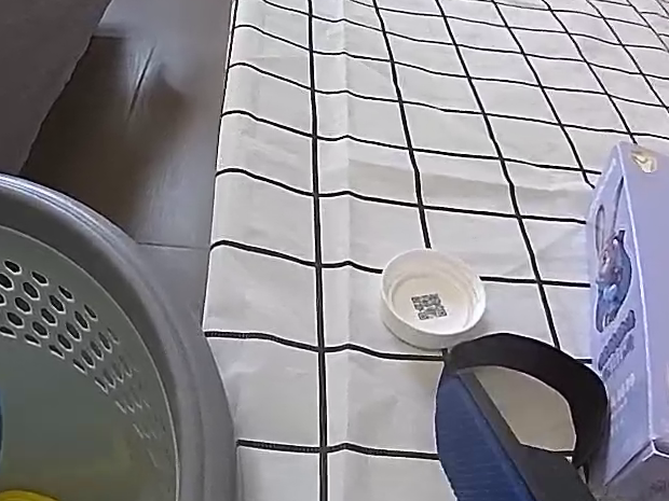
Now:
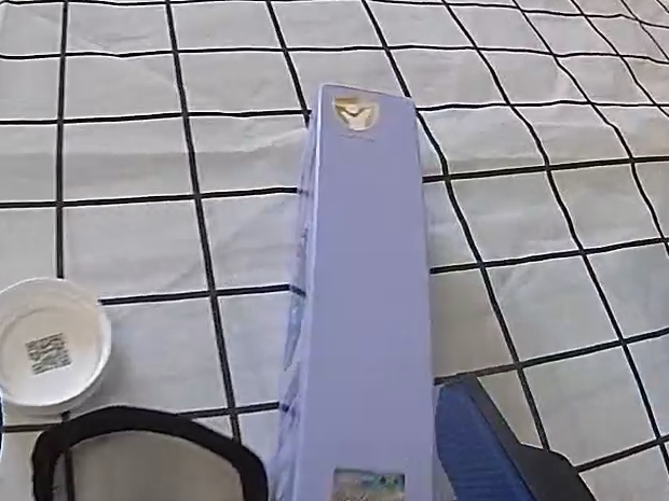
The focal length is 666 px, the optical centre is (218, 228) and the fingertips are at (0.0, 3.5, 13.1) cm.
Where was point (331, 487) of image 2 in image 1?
out of view
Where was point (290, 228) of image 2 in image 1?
[583, 247]
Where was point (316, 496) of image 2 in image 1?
[661, 379]
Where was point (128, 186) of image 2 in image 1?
[469, 202]
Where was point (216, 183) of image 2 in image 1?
[530, 209]
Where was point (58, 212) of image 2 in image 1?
[420, 212]
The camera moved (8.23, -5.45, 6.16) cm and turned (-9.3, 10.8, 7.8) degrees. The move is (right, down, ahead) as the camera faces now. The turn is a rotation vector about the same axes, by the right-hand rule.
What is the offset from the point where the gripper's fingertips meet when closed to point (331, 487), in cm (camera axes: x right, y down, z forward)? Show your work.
Same point in image 1: out of view, so can't triangulate
Estimated depth: about 12.9 cm
Right of the camera: about 2.4 cm
Down from the camera: about 5.4 cm
Offset = (right, down, depth) - fingertips = (2.4, 5.4, 12.9) - (0.0, 3.5, 13.1) = (2.4, 1.9, -0.2) cm
Between the fingers? maybe
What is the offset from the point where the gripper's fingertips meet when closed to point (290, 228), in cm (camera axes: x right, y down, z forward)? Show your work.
Same point in image 1: (583, 247)
Lens distortion: too large to triangulate
Estimated depth: about 22.1 cm
Right of the camera = (x - centre x) * depth / focal length = (290 - 218) * 22.1 / 666 = 2.4 cm
Down from the camera = (y - centre y) * depth / focal length = (228 - 228) * 22.1 / 666 = 0.0 cm
Offset = (right, down, depth) - fingertips = (2.4, 0.0, 22.1) - (0.0, 3.5, 13.1) = (2.4, -3.5, 9.0) cm
Between the fingers? no
